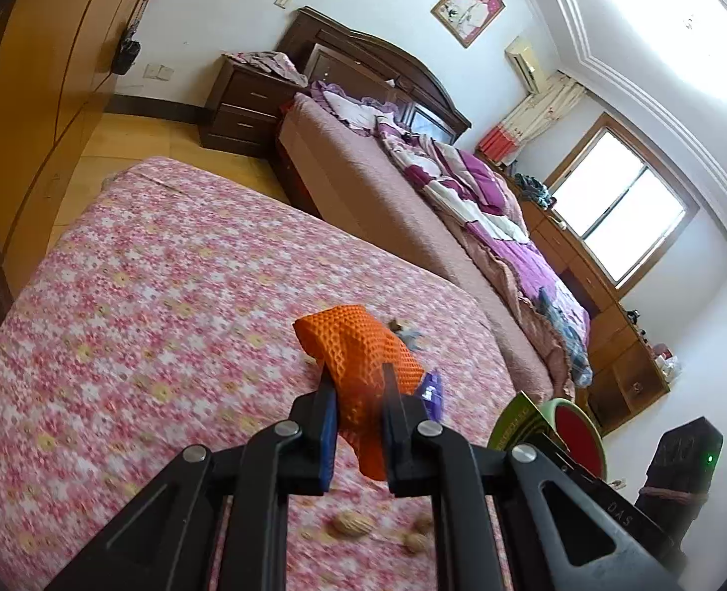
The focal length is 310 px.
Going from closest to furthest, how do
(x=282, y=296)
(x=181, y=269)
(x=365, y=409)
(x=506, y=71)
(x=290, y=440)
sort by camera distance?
(x=290, y=440)
(x=365, y=409)
(x=181, y=269)
(x=282, y=296)
(x=506, y=71)

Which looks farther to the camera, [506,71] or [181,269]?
[506,71]

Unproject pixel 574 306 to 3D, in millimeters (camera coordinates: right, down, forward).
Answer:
(1386, 76, 1664)

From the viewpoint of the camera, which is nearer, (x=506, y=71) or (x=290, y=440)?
(x=290, y=440)

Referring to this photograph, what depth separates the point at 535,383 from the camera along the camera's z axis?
2.392ft

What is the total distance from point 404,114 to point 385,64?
49.3 cm

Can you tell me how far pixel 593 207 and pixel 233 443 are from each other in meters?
3.912

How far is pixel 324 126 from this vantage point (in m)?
1.298

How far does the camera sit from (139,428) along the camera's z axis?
13.0cm

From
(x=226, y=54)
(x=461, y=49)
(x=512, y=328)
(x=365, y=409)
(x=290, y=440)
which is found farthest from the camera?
(x=461, y=49)

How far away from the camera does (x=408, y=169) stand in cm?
136.6

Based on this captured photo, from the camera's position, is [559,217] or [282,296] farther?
[559,217]

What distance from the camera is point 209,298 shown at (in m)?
0.221

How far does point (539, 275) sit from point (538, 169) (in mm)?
2339

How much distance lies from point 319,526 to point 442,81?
295.7cm

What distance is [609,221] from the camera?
8.476 feet

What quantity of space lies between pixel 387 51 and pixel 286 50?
2.457 feet

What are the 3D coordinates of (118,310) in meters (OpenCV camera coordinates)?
(-0.172, 0.011, 0.164)

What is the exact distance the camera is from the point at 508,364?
0.774 metres

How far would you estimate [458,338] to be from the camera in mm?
404

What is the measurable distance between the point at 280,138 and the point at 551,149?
3167 mm

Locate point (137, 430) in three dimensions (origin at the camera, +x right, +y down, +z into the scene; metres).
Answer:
(-0.131, 0.079, 0.128)

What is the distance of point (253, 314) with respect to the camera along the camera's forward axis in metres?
0.238
